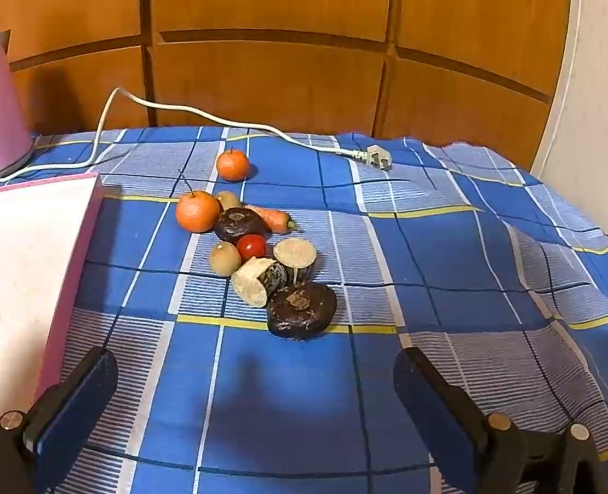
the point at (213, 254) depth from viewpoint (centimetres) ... 26.1
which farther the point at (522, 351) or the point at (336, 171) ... point at (336, 171)
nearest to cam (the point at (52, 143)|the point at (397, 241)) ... point at (397, 241)
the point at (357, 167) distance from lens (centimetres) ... 40.1
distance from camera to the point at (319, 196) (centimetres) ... 38.2
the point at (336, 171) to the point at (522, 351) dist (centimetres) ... 28.8
